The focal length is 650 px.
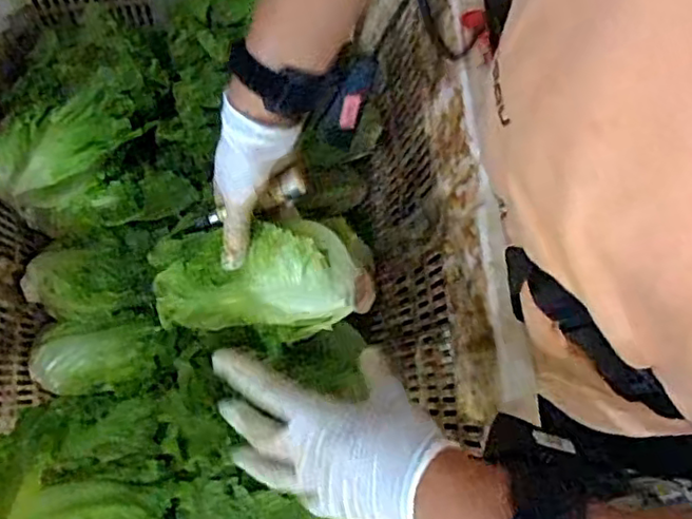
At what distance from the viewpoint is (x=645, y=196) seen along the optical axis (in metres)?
0.235

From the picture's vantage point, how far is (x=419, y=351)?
624 mm

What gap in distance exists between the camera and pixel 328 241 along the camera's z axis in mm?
496

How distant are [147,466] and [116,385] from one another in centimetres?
9.1

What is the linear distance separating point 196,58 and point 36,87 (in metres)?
0.164

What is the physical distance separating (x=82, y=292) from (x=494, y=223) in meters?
0.431

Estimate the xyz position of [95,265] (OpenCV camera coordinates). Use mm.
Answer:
(-268, 6, 659)

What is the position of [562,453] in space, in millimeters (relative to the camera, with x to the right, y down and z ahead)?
(119, 108, 379)

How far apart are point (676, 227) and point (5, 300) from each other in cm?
61.4

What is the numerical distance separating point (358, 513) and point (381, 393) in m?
0.072

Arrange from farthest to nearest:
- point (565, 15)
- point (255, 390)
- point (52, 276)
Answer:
point (52, 276) > point (255, 390) > point (565, 15)

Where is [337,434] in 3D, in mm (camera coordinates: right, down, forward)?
(-6, 103, 382)

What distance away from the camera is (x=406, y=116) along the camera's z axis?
2.062ft

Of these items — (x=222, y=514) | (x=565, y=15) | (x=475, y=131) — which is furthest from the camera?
(x=222, y=514)

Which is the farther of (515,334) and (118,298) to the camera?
(118,298)

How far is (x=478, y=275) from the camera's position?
464 millimetres

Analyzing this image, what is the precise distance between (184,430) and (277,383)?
8.11 inches

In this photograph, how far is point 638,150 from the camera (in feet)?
0.741

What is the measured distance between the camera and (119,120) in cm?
61.5

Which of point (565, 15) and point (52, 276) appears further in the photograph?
point (52, 276)

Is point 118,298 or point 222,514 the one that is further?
point 118,298

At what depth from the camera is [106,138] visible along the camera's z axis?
0.612 meters

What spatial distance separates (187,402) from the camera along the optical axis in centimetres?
57.6
